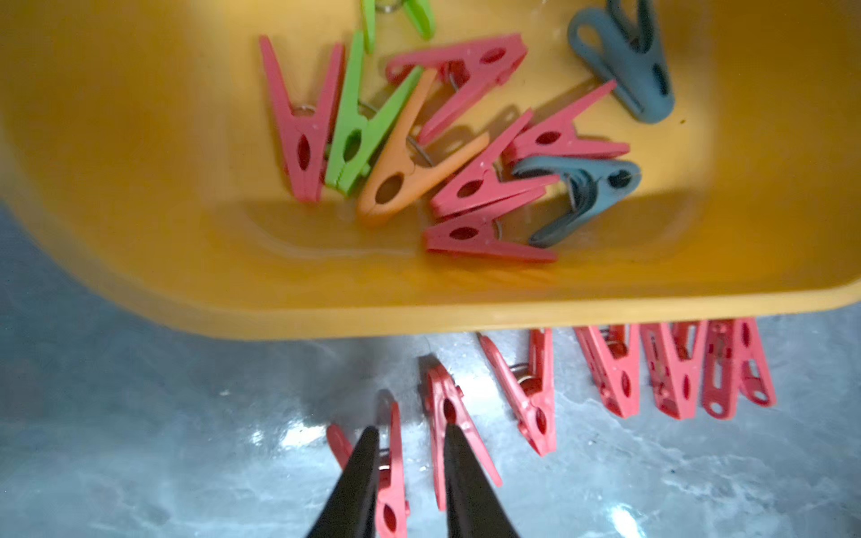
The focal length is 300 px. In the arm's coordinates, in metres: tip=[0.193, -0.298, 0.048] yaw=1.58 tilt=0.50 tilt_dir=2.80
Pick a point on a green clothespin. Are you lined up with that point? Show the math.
Green clothespin: pixel (360, 133)
Going straight down, the gripper lands at: (401, 394)
Offset right in the image ~ -0.017 m
Offset up in the image ~ 0.100 m
Image right, in the arm's axes = (cos(yaw), sin(yaw)) = (cos(1.58), sin(1.58)) = (-0.009, 1.000)
Image up, in the arm's axes = (-sin(yaw), cos(yaw)) = (-1.000, -0.009)
Move = offset right * image right + offset up * image up = -0.017 * (-0.009, 1.000) + 0.100 * (-1.000, -0.009) = (-0.100, -0.018) m
New position = tip + move = (0.193, -0.298) + (-0.100, -0.018) = (0.093, -0.316) m
Distance to move = sqrt((-0.100)**2 + (-0.018)**2) = 0.102 m
Lined up (within 0.02 m)? 0.102 >= 0.02, so no
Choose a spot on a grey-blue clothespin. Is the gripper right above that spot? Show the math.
Grey-blue clothespin: pixel (632, 62)
Going straight down, the gripper lands at: (401, 394)
Offset right in the image ~ 0.095 m
Offset up in the image ~ 0.131 m
Image right, in the arm's axes = (cos(yaw), sin(yaw)) = (cos(1.58), sin(1.58)) = (-0.009, 1.000)
Image up, in the arm's axes = (-sin(yaw), cos(yaw)) = (-1.000, -0.009)
Move = offset right * image right + offset up * image up = 0.095 * (-0.009, 1.000) + 0.131 * (-1.000, -0.009) = (-0.132, 0.094) m
New position = tip + move = (0.193, -0.298) + (-0.132, 0.094) = (0.061, -0.204) m
Distance to move = sqrt((-0.132)**2 + 0.094**2) = 0.162 m
Lined up (within 0.02 m)? 0.162 >= 0.02, so no
